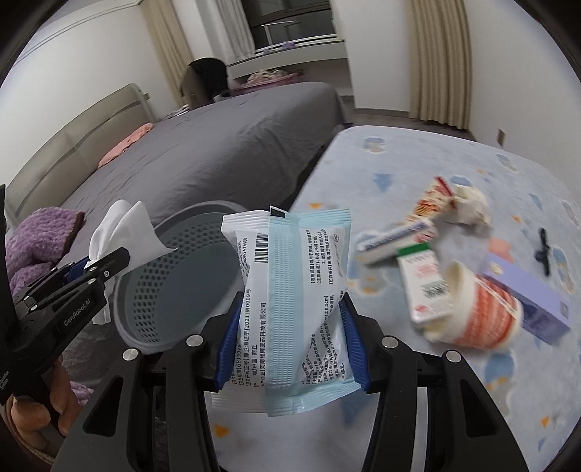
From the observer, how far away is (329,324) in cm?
9.9

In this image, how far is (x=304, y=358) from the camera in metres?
0.090

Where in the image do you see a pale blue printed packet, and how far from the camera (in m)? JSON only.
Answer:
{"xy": [291, 291], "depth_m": 0.099}

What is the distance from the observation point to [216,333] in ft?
0.273

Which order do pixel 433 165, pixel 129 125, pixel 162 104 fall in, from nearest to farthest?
pixel 433 165
pixel 129 125
pixel 162 104

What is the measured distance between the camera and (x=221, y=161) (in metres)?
0.531

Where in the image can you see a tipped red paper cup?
[479, 312]

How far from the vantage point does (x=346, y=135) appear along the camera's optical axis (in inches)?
18.37

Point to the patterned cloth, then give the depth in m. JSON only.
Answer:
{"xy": [399, 156], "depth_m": 0.370}

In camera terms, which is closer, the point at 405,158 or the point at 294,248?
the point at 294,248

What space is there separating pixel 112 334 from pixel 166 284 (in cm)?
16.9

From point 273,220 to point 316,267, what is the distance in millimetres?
36

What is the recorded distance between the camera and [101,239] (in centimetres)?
14.5

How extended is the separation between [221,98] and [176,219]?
76.04 inches

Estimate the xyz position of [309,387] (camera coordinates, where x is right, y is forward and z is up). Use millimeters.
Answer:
(8, 90, -65)

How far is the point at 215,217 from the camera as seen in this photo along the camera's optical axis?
0.370m

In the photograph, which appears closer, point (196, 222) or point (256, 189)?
point (196, 222)

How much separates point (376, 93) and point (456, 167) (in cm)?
178.6

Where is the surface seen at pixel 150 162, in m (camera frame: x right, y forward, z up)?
(-0.525, 0.662, 0.315)

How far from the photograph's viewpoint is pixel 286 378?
8.6 cm
